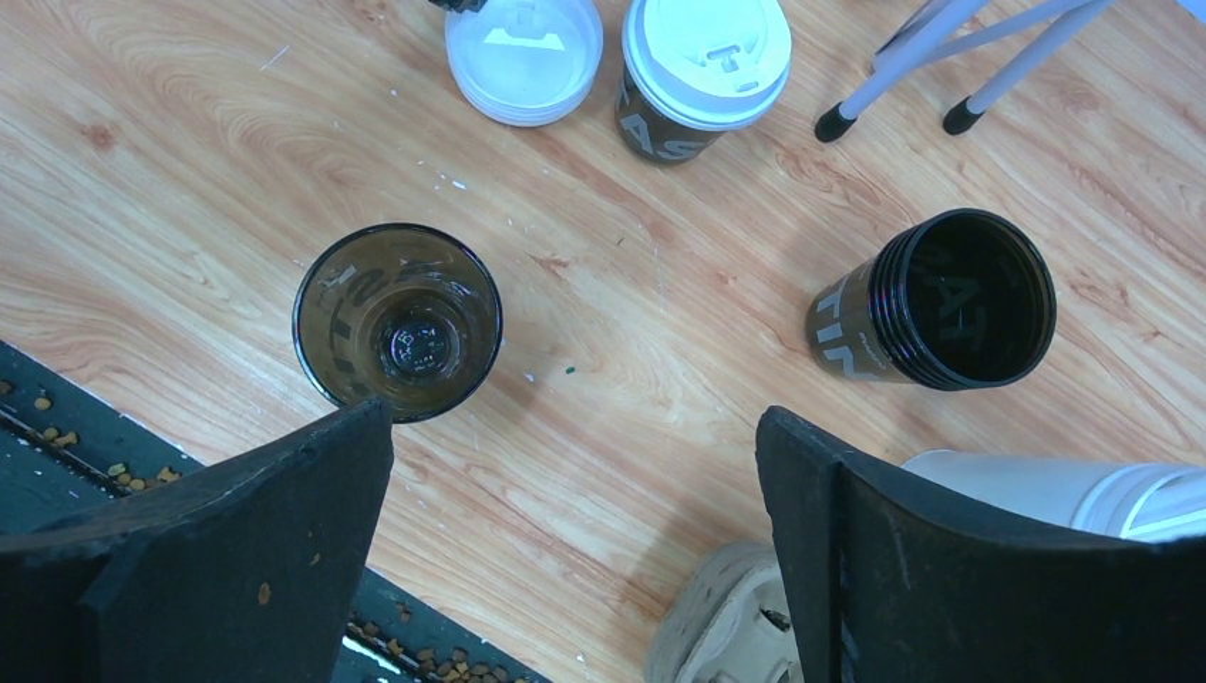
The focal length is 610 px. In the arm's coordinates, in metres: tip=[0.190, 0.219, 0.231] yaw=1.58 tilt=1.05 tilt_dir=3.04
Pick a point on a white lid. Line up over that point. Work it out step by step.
White lid: at (525, 46)
Going straight down, the gripper lands at: (518, 428)
Gap right in the image ≈ -0.002 m
Gap up in the image ≈ 0.226 m
Image right, in the arm's axes = (cos(yaw), sin(yaw)) = (cos(1.58), sin(1.58)) = (-0.009, 1.000)
Image up, in the arm's axes = (-sin(yaw), cos(yaw)) = (-1.000, -0.009)
Move = gap right × image right + gap up × image up = -0.002 × (-0.009, 1.000) + 0.226 × (-1.000, -0.009) = (-0.226, -0.004) m
Target = tip + move = (0.190, 0.219) + (-0.226, -0.004) = (-0.036, 0.215) m
Length of the move = √((-0.226)² + (-0.004)²) = 0.226 m
Lined up before moving (within 0.02 m)? 0.226 ≥ 0.02, so no
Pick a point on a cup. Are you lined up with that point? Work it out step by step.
Cup: at (936, 319)
Going straight down, the gripper lands at: (518, 428)
Gap right in the image ≈ 0.245 m
Gap up in the image ≈ 0.064 m
Image right, in the arm's axes = (cos(yaw), sin(yaw)) = (cos(1.58), sin(1.58)) = (-0.009, 1.000)
Image up, in the arm's axes = (-sin(yaw), cos(yaw)) = (-1.000, -0.009)
Move = gap right × image right + gap up × image up = 0.245 × (-0.009, 1.000) + 0.064 × (-1.000, -0.009) = (-0.066, 0.244) m
Target = tip + move = (0.190, 0.219) + (-0.066, 0.244) = (0.124, 0.463) m
Length of the move = √((-0.066)² + 0.244²) = 0.253 m
Lined up (within 0.02 m)? 0.253 ≥ 0.02, so no
